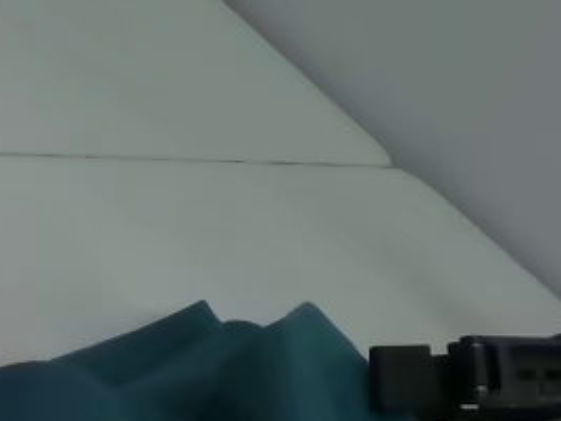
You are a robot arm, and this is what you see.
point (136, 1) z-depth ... 83 cm
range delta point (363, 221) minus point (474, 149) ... -14 cm
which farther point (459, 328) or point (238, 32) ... point (238, 32)
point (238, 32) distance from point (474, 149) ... 19 cm
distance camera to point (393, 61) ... 90 cm
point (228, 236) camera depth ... 60 cm
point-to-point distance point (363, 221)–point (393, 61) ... 20 cm
